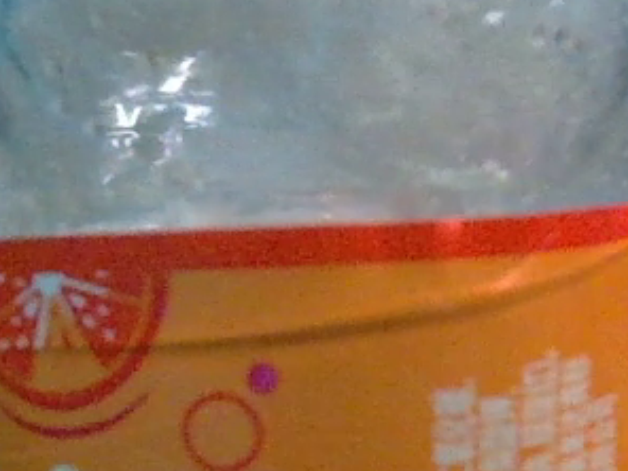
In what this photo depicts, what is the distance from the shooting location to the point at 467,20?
0.064 m

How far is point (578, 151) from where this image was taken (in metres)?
0.067

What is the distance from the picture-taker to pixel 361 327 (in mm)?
46

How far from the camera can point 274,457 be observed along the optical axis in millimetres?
46

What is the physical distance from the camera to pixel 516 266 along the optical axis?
48mm

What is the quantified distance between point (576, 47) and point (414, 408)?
36mm

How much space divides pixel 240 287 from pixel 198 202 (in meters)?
0.012

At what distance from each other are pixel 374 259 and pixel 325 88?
0.062ft

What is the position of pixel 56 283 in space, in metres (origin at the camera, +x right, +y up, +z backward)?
(-0.015, -0.003, -0.049)

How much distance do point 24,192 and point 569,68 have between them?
4.2cm

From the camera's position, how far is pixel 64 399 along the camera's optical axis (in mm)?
49

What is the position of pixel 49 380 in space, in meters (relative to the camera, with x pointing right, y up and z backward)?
(-0.015, -0.009, -0.049)

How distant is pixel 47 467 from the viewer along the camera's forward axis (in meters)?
0.049

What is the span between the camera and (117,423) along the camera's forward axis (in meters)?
0.048

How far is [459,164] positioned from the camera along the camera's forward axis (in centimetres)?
6.2

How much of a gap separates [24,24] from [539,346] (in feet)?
0.142

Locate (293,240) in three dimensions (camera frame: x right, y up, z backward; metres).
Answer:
(-0.001, 0.000, -0.047)
